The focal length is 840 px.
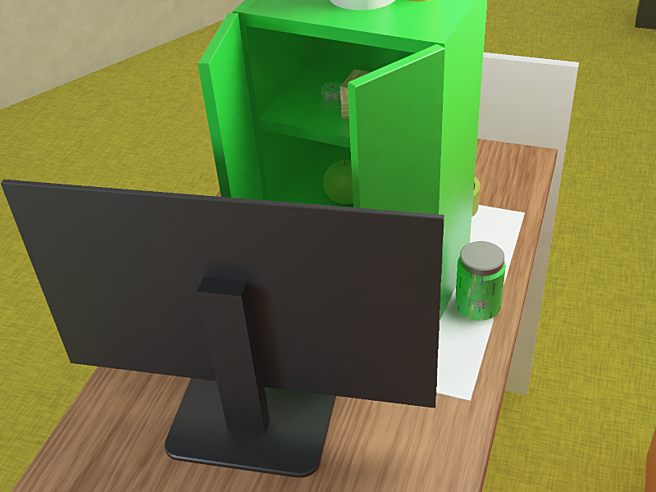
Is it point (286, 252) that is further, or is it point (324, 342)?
point (324, 342)

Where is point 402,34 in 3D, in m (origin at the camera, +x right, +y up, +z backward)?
(0.089, 0.253, -1.002)

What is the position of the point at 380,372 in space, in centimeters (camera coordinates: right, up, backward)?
(6.7, -16.1, -106.7)

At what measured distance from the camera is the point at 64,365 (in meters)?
2.51

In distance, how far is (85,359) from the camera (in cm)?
117.5

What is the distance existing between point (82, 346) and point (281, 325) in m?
0.30

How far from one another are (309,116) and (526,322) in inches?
46.33

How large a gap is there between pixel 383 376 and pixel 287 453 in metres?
0.18

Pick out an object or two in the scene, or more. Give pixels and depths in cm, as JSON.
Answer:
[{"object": "monitor", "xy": [241, 308], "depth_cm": 100.0}, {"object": "jar", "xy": [480, 280], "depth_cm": 125.1}, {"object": "gear", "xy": [331, 91], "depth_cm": 119.1}]

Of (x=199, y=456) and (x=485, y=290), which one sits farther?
(x=485, y=290)

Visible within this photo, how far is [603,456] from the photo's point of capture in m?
2.16

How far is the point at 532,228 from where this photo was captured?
147.6 centimetres

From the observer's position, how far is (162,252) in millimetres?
1002

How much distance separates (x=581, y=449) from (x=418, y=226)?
1508 mm

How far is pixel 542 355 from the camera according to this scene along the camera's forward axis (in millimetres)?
2430

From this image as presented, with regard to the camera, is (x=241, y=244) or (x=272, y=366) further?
(x=272, y=366)

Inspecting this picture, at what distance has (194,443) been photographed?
1.16 m

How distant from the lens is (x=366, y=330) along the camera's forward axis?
102.1 centimetres
